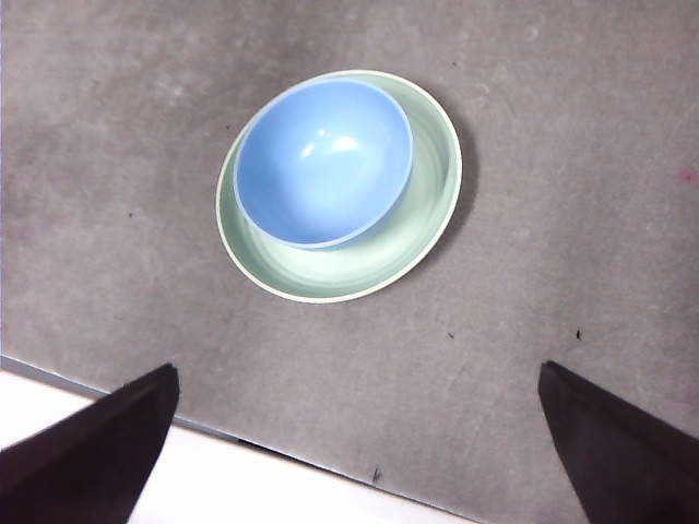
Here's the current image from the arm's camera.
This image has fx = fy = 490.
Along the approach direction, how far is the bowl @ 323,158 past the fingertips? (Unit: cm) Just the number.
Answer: 32.2
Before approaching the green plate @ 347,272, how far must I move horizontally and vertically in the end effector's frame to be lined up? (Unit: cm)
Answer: left: 0.8 / down: 7.4
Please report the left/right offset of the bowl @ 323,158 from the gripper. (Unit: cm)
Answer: left: 3.0
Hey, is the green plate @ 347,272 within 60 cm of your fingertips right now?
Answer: yep
